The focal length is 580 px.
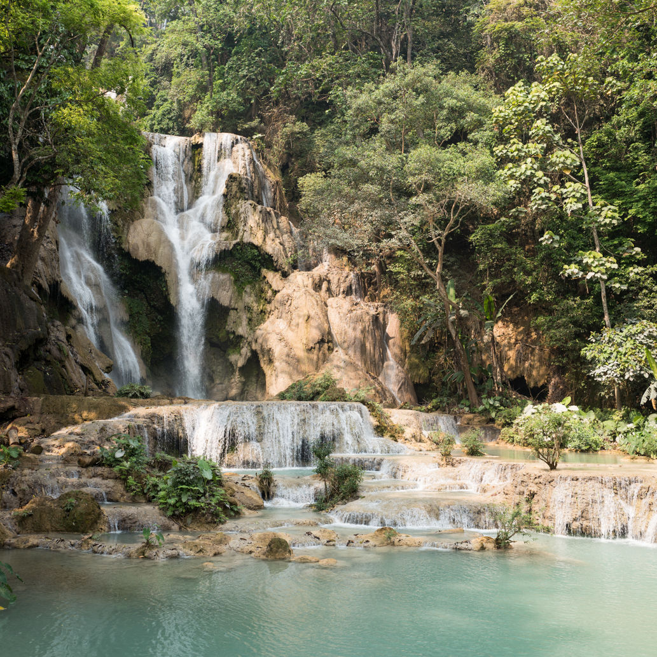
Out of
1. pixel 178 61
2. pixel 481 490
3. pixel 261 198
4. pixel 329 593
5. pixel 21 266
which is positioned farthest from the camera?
pixel 178 61

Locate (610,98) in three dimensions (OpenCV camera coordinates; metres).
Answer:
(11.00, -8.99, 22.67)

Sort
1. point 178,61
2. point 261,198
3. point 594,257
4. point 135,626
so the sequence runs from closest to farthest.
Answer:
1. point 135,626
2. point 594,257
3. point 261,198
4. point 178,61

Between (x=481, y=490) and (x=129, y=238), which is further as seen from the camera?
(x=129, y=238)

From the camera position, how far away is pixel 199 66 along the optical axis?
32.6 meters

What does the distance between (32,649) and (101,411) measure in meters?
9.39

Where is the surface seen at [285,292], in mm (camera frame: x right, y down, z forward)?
(-1691, -1417, 22703)

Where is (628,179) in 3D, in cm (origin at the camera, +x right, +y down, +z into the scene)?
(1046, -521, 2023)

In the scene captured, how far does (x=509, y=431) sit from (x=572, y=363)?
423cm

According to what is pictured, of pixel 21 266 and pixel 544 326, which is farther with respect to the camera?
pixel 544 326

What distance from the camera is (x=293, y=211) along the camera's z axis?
29.2m

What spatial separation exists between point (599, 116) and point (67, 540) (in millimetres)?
24222

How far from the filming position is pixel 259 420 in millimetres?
15055

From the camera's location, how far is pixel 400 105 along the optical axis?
23812 millimetres

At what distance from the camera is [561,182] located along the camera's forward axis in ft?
74.3

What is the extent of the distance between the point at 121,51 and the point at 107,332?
9.12 metres

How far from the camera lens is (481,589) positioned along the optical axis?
633cm

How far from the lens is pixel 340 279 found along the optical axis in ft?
79.4

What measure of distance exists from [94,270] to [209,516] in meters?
14.6

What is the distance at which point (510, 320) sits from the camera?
23.1 m

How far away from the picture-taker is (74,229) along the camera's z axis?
70.7 feet

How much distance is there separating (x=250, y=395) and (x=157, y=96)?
20.8m

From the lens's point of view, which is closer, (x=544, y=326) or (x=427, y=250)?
(x=544, y=326)
